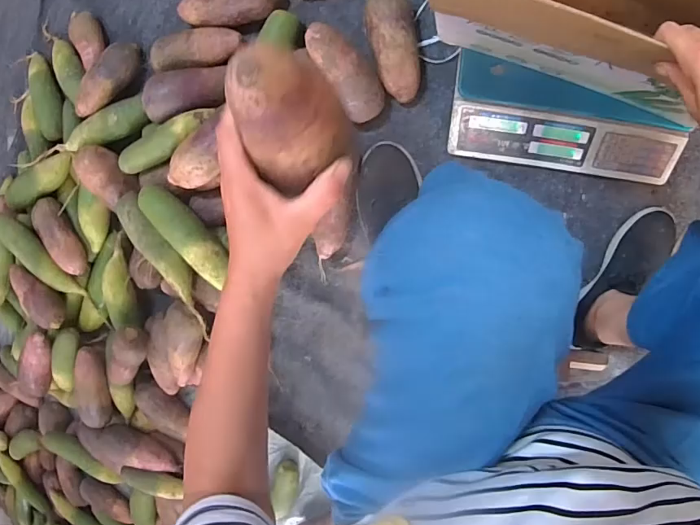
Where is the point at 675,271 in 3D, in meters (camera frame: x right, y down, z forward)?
(0.359, 0.023, 0.475)

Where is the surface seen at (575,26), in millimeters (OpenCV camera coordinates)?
(168, -174, 317)

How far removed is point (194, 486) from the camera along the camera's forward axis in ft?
1.212

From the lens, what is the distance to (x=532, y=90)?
0.568m

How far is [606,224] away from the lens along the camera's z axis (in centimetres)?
67.9

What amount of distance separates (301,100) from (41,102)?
76.5cm

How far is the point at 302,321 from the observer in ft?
2.619

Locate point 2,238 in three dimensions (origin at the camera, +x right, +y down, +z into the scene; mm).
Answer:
(-657, -15, 780)

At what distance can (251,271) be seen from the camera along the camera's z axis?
363 millimetres

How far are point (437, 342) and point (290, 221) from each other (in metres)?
0.142

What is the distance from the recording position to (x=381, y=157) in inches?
27.66

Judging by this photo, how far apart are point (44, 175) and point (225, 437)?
2.172ft

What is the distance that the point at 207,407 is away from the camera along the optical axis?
1.238ft

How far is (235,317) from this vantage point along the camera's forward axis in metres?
0.373

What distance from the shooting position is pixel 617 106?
542 mm
